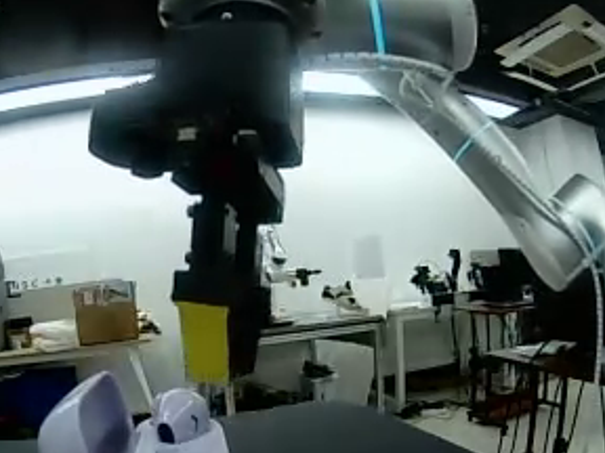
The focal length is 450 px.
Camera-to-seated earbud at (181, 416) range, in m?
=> 0.10
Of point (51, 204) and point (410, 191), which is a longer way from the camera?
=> point (410, 191)
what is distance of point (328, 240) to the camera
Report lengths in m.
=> 3.38
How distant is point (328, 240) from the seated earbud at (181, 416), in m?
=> 3.29
